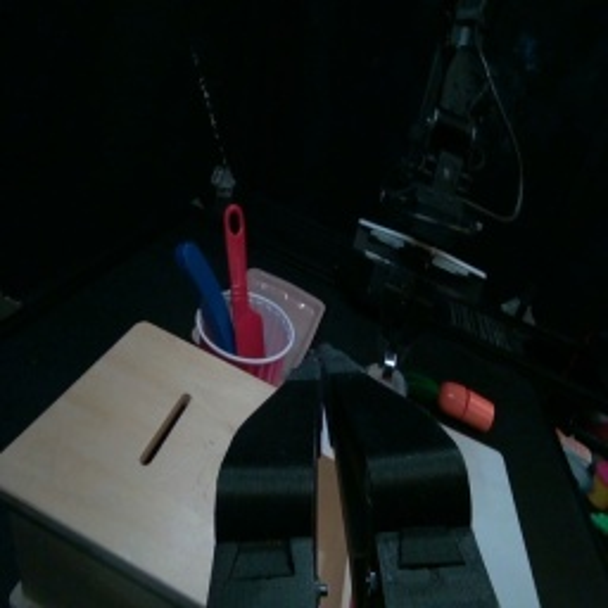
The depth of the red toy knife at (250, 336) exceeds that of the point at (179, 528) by 18.0 centimetres.
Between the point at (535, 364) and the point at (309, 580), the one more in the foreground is the point at (309, 580).
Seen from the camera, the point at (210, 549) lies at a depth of 21.1 centimetres.
